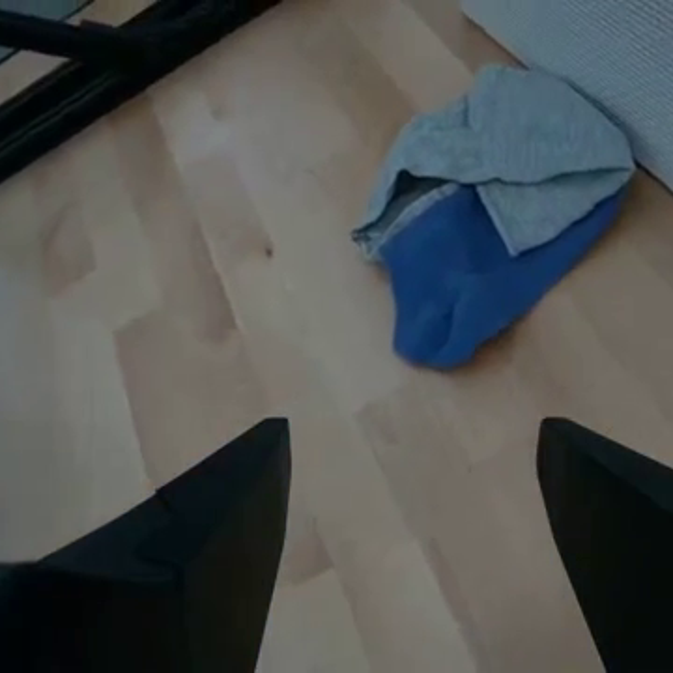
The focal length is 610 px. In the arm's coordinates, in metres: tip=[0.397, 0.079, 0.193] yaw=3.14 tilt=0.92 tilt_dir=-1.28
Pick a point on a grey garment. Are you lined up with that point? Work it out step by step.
Grey garment: pixel (520, 141)
Spot straight below the gripper: (531, 581)
Offset right in the picture ≈ 0.030 m
Offset up in the picture ≈ 0.240 m
Picture right, in the arm's axes = (cos(yaw), sin(yaw)) = (cos(3.14), sin(3.14)) = (-1.000, 0.002)
Picture up, in the arm's axes = (-sin(yaw), cos(yaw)) = (-0.002, -1.000)
Move = offset right × picture right + offset up × picture up = 0.030 × (-1.000, 0.002) + 0.240 × (-0.002, -1.000) = (-0.030, -0.240) m
Target = tip + move = (0.397, 0.079) + (-0.030, -0.240) = (0.367, -0.161) m
Distance to move = √((-0.030)² + (-0.240)²) = 0.242 m
Lined up (within 0.02 m)? 0.242 ≥ 0.02, so no
